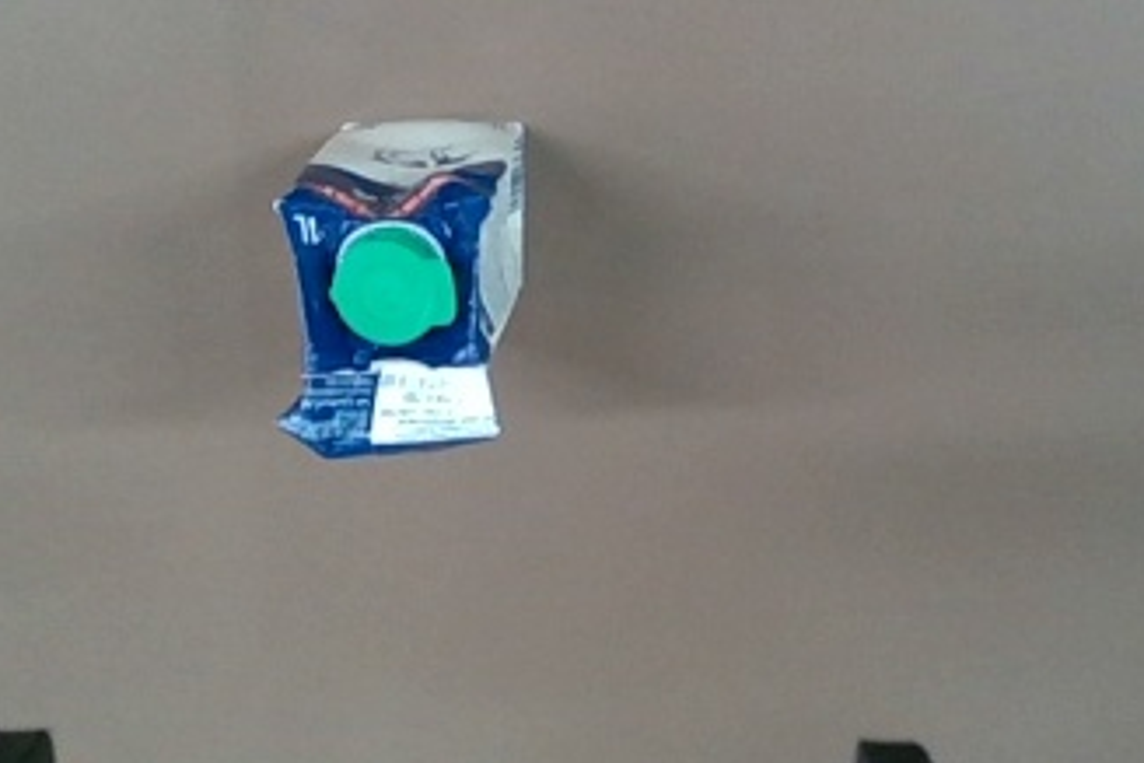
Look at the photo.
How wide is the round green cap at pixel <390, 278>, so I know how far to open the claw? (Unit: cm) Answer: 3.5 centimetres
